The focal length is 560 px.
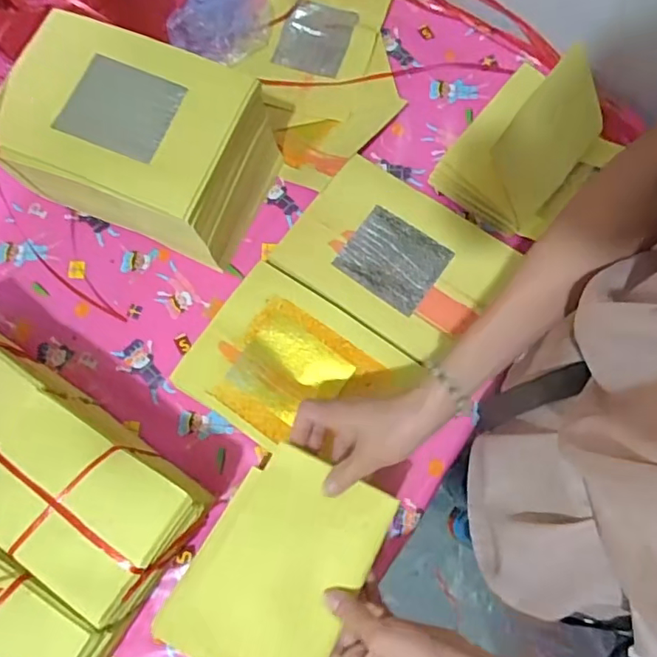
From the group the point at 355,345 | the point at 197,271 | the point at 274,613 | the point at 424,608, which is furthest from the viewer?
the point at 424,608

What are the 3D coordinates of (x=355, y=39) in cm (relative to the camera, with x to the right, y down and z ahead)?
(3.4, -36.2, 69.9)

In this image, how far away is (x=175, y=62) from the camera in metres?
0.55

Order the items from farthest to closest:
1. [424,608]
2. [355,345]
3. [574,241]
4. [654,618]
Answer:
[424,608]
[355,345]
[574,241]
[654,618]

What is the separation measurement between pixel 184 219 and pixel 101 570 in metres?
0.31

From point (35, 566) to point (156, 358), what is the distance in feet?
0.77

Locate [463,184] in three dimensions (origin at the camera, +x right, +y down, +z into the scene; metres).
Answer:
(0.151, -0.160, 0.620)

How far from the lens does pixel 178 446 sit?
0.59 metres

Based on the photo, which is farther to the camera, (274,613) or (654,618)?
(274,613)

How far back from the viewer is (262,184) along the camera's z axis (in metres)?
0.66

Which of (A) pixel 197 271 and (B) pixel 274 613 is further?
(A) pixel 197 271

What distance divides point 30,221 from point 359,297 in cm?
40.3

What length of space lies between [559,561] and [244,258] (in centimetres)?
43.9

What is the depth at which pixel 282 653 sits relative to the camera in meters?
0.42

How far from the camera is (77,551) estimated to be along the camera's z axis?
17.26 inches

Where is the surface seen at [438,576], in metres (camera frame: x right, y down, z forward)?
(0.246, 0.557, 1.249)

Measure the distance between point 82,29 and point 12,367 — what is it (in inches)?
13.14

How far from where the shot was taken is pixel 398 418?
0.42 metres

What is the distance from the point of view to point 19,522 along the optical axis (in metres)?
0.45

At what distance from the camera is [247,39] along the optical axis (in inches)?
27.31

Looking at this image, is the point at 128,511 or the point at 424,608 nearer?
the point at 128,511

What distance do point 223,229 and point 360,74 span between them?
0.28m

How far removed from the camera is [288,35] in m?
0.72
